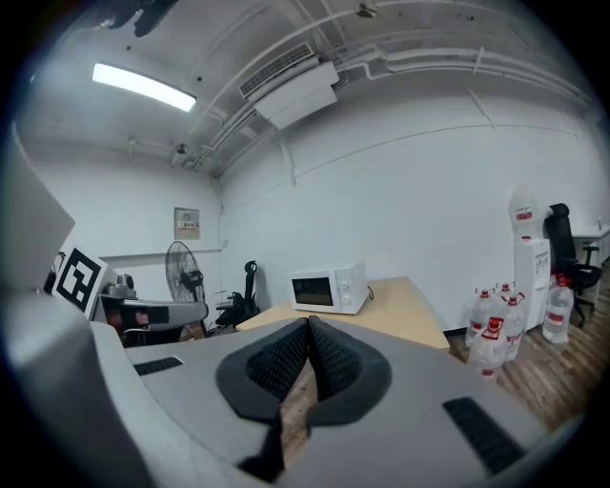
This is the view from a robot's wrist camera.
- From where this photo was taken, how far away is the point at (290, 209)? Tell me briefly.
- Approximately 200 centimeters.
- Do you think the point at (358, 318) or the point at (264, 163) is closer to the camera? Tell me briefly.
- The point at (358, 318) sits closer.
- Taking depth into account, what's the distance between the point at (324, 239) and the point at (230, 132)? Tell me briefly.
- The distance is about 221 centimeters.
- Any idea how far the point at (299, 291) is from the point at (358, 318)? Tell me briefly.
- About 40 centimeters.
